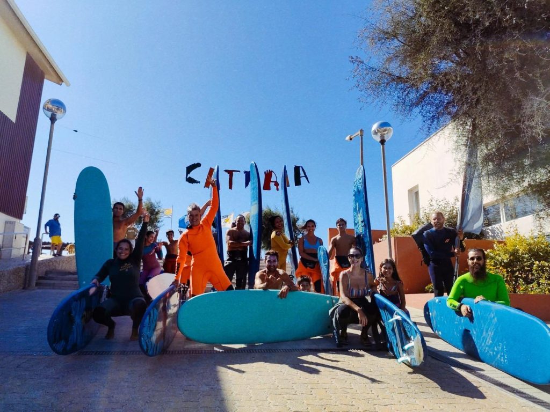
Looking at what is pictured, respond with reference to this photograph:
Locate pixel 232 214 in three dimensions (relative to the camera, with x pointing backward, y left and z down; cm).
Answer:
(-1062, 120, 24)

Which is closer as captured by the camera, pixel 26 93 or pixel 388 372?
pixel 388 372

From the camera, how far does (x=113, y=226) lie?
571 centimetres

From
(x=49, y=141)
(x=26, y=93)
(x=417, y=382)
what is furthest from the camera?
(x=26, y=93)

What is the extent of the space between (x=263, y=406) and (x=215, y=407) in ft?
1.05

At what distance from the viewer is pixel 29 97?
1299cm

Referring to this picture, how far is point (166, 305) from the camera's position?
4.03 m

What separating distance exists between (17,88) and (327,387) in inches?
541

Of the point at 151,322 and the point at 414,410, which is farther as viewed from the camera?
the point at 151,322

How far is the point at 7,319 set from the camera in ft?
16.8

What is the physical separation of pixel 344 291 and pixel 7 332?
12.9 feet

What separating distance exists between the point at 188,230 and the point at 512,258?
573cm

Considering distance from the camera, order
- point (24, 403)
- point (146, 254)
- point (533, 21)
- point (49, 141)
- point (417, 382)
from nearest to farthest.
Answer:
point (24, 403)
point (417, 382)
point (533, 21)
point (146, 254)
point (49, 141)

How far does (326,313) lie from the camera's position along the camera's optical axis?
4.55m

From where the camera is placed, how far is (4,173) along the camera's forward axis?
38.2ft

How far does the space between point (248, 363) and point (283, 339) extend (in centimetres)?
88

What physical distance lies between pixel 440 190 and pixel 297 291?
9858mm

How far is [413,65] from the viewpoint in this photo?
5648 mm

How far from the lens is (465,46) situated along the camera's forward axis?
16.5ft

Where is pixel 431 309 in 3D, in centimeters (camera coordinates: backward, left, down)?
(-459, -192, 127)

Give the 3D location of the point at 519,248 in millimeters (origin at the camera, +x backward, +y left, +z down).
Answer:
(-6691, -4373, 763)

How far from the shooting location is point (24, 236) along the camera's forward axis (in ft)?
42.8

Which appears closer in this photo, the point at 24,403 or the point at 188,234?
the point at 24,403
